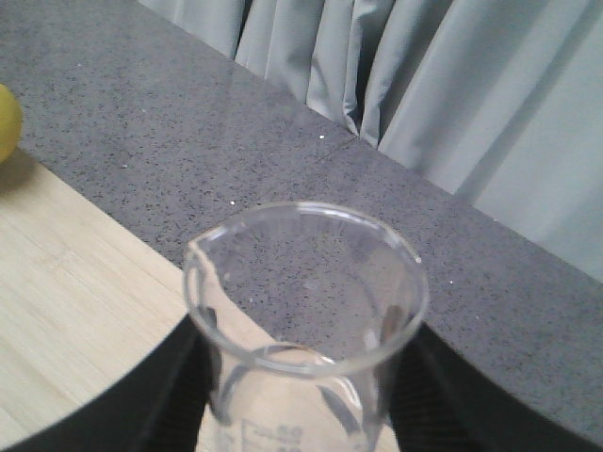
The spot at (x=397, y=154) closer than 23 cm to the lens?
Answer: No
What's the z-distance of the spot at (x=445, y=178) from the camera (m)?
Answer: 0.547 m
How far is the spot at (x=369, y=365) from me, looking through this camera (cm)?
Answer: 6.4 cm
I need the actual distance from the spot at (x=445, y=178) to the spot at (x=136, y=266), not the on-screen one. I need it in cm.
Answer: 38.3 cm
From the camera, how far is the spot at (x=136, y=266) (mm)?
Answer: 287 mm
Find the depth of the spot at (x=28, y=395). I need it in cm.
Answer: 21.5 cm
